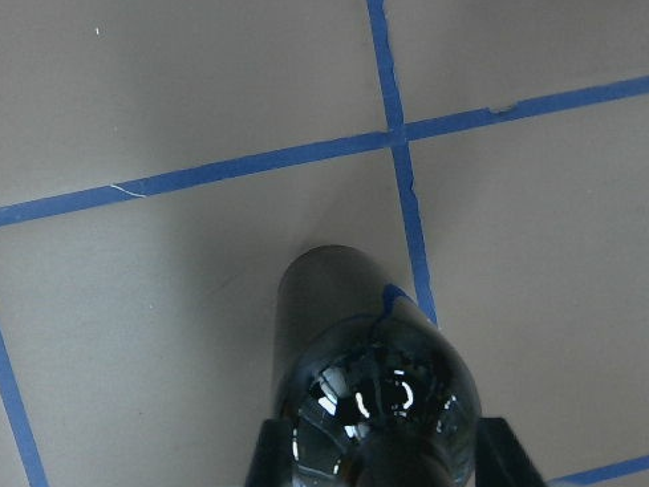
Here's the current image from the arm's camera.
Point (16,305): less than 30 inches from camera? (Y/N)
Y

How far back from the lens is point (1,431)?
354 millimeters

